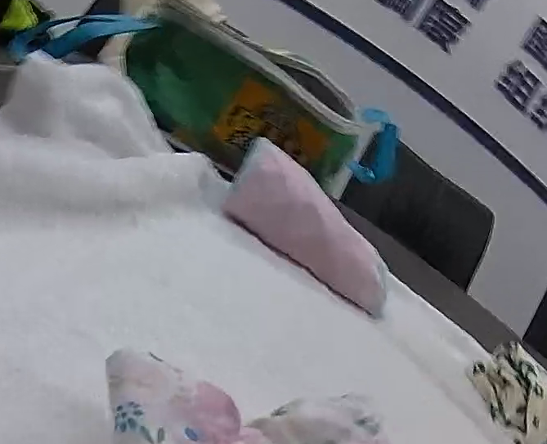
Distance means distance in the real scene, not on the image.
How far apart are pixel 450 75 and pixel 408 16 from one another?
0.312m

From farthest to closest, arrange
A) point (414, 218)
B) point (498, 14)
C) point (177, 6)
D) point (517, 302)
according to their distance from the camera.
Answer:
point (517, 302) → point (498, 14) → point (414, 218) → point (177, 6)

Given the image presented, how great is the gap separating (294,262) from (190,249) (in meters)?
0.144

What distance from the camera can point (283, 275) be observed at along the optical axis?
1.540 ft

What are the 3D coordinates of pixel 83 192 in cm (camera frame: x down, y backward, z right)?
(-1.9, -33.8, -10.6)

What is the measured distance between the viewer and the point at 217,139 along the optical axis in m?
0.708

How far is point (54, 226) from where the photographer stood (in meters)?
0.306

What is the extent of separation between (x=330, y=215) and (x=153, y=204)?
0.571 ft

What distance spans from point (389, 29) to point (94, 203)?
8.065 ft

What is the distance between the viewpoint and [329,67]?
2.595 m

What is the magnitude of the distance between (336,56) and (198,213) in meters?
2.252

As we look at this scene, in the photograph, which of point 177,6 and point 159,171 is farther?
point 177,6

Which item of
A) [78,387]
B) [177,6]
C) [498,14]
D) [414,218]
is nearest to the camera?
[78,387]

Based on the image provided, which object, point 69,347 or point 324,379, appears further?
point 324,379

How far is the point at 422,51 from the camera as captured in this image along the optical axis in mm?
2605

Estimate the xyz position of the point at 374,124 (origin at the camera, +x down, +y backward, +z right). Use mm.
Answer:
(-133, -809, 136)

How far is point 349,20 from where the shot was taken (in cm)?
254.7

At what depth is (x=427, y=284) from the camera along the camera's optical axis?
91.1 centimetres

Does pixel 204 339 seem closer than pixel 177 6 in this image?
Yes

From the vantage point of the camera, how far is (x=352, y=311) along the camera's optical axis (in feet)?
1.638

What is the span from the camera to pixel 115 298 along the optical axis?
0.277 meters

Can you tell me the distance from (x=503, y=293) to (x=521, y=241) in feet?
0.905

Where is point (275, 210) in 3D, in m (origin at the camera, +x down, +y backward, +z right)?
(-0.009, -0.507, 0.002)
